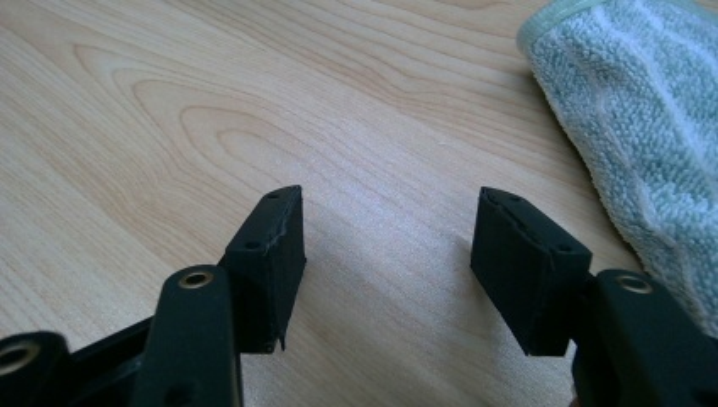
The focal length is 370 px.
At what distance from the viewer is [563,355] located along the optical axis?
0.072 meters

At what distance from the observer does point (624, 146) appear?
0.098 meters

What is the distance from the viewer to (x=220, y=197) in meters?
0.123

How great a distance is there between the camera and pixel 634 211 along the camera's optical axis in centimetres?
9.6

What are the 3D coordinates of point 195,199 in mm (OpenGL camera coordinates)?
(-55, 1, -123)

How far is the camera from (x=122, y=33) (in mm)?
172

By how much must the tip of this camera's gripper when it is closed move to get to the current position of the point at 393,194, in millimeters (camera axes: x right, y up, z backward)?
(3, 10, -8)

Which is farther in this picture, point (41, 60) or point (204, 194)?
point (41, 60)

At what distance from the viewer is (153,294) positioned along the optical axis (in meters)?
0.107

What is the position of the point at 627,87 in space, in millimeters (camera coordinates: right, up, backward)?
(74, 32, -100)

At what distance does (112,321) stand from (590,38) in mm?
161

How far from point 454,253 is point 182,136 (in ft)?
0.349

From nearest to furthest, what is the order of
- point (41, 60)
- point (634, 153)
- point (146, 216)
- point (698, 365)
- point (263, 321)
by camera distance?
point (698, 365) → point (263, 321) → point (634, 153) → point (146, 216) → point (41, 60)

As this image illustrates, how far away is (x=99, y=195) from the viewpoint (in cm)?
12.6

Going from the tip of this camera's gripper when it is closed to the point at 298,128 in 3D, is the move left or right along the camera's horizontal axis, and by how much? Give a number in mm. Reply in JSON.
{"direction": "left", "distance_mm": 31}

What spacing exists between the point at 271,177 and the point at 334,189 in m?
0.022

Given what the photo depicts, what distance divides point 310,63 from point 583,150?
10.7 cm

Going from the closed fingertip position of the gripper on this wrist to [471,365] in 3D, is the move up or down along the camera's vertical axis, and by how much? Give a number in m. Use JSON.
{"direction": "down", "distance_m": 0.035}

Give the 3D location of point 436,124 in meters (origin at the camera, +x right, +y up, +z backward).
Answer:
(0.028, 0.029, -0.134)

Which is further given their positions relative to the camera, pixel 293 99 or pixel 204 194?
pixel 293 99

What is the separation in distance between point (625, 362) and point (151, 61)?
188mm

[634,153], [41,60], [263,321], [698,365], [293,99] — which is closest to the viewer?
[698,365]

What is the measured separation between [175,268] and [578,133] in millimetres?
130

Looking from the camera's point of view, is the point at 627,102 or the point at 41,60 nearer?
the point at 627,102

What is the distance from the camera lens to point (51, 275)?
4.41 inches

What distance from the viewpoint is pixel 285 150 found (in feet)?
0.432

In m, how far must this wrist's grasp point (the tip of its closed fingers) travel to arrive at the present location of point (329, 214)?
0.019
